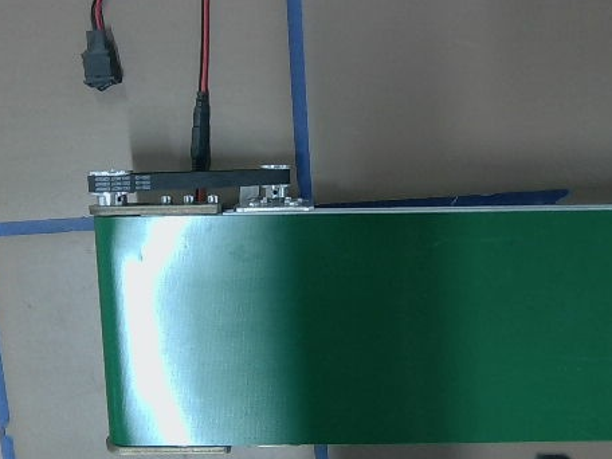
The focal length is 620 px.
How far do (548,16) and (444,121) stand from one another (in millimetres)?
97

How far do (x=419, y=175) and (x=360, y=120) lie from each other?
0.06 meters

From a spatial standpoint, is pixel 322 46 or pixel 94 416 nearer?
pixel 322 46

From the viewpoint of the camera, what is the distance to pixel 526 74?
437mm

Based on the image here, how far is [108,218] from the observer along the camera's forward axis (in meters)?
0.38

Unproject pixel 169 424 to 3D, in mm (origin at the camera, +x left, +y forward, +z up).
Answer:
(87, 391, -124)

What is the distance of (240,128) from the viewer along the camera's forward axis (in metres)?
0.44

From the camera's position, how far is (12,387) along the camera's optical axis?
1.522ft

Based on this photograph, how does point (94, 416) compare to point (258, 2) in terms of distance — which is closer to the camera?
point (258, 2)

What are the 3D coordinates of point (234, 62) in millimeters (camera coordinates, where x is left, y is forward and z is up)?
(50, 432, 115)

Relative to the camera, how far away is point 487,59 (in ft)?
1.43

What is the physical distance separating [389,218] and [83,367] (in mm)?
259

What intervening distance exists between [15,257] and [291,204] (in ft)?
0.70

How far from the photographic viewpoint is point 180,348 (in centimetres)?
38.5

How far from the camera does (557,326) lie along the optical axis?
1.265ft

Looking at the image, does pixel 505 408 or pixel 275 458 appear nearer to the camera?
pixel 505 408

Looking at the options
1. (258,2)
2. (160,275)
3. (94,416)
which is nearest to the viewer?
(160,275)

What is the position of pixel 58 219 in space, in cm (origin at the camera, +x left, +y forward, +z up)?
(17.9, 44.7, 0.7)

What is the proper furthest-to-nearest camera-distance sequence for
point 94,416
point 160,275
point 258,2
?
point 94,416 > point 258,2 > point 160,275

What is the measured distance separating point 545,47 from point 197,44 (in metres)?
0.24

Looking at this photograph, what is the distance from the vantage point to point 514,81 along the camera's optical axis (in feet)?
1.44

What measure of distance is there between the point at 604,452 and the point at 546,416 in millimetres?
127

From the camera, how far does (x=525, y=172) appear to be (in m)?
0.45
